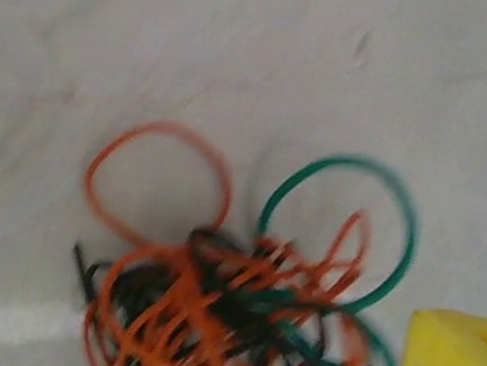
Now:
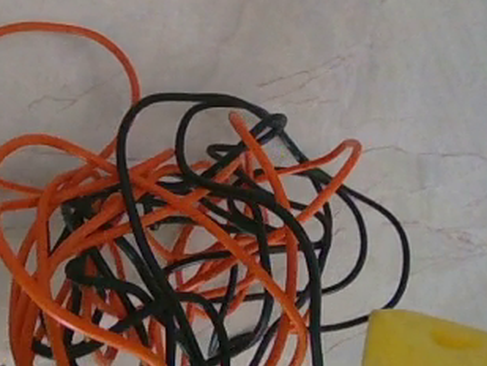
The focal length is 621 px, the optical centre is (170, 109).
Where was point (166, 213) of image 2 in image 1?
moved
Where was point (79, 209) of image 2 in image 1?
moved
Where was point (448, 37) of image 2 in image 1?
out of view
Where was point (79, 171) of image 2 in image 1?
moved
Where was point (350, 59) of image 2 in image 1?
out of view
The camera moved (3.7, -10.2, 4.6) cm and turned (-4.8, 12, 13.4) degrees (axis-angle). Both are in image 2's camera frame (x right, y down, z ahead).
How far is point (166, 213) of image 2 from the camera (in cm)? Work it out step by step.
In image 1: it moved, so can't triangulate
Estimated depth: about 12.9 cm
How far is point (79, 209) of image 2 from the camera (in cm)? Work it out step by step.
In image 1: it moved, so can't triangulate
Estimated depth: about 13.1 cm
